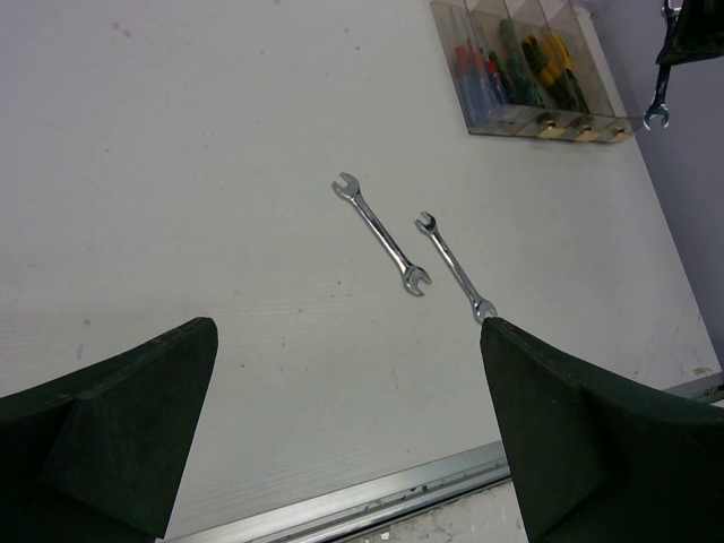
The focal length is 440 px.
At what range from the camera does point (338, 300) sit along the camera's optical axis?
0.428m

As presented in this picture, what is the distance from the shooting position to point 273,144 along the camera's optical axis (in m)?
0.447

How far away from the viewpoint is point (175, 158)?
40.1cm

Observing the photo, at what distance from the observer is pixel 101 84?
39.3cm

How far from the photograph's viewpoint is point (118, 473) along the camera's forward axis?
9.1cm

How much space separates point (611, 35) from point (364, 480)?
0.947 metres

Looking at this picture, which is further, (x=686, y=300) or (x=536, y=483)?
(x=686, y=300)

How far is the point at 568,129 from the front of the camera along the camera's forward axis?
61.5 centimetres

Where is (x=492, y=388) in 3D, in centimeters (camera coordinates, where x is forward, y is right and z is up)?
(13.9, 4.0, -3.5)

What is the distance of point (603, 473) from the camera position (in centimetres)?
7.4

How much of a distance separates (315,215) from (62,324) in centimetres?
23.3

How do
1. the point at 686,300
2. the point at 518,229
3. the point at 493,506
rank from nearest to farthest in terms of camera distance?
the point at 493,506, the point at 518,229, the point at 686,300

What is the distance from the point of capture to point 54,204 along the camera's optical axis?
35.1cm

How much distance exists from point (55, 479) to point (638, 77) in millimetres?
1023

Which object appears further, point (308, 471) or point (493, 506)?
point (493, 506)

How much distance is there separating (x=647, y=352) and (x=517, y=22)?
21.20 inches

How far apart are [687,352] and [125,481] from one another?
742 millimetres

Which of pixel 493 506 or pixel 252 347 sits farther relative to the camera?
pixel 493 506

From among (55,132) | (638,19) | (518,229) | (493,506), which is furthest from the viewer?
(638,19)

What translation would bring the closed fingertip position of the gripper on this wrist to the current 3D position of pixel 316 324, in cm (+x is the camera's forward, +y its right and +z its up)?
(26.2, -3.9, -2.7)

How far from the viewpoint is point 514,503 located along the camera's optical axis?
44.0cm

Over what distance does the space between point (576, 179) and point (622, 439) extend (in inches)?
25.40

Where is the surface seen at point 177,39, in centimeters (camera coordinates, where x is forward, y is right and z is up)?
(43.7, -18.8, 23.9)

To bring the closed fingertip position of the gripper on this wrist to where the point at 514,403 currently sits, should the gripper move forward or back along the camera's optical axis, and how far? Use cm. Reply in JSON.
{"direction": "back", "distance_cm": 3.0}

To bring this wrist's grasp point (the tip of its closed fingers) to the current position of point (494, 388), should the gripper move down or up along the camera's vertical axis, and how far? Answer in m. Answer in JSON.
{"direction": "down", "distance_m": 0.018}

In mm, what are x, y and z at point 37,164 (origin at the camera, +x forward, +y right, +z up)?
(353, -265, 91)

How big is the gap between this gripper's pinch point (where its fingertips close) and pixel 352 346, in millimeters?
275
